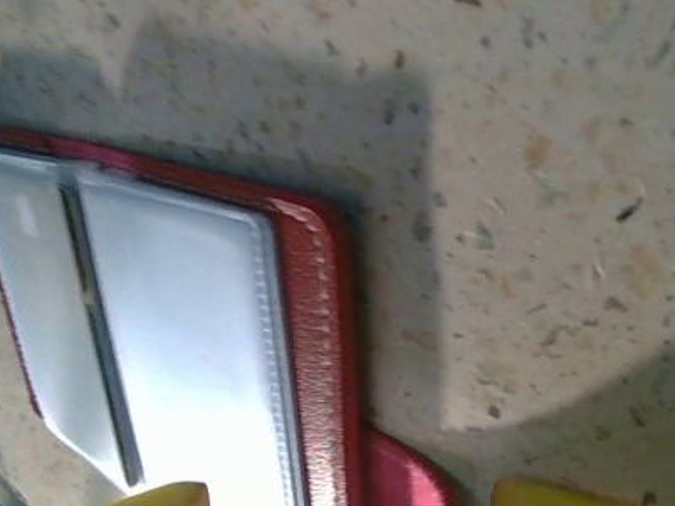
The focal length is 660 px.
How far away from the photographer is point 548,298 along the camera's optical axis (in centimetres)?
8.0

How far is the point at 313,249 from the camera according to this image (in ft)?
0.323

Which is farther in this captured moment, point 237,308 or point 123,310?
point 123,310

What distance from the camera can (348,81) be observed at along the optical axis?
0.092 metres

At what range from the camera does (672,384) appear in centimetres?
7.2

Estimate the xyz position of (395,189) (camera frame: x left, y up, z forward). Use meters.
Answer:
(-0.008, 0.009, 0.092)

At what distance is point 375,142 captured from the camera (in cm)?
9.2

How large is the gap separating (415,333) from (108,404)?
10.6cm

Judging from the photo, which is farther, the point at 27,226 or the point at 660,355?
the point at 27,226

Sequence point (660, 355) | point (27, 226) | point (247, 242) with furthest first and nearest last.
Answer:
point (27, 226) → point (247, 242) → point (660, 355)

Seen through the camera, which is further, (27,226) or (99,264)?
(27,226)

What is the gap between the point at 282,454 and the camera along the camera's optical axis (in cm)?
11.9

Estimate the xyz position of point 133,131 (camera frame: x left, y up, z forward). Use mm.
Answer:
(42, 25, 137)

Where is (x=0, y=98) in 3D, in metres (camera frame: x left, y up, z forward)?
(0.093, 0.043, 0.182)

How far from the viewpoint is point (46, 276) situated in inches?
6.82

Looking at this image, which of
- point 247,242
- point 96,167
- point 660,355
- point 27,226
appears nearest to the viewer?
point 660,355

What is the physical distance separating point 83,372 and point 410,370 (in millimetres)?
112

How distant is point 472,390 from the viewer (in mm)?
94

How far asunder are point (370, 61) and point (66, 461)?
227 mm

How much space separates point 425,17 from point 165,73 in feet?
0.197

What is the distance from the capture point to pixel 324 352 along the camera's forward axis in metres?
0.104
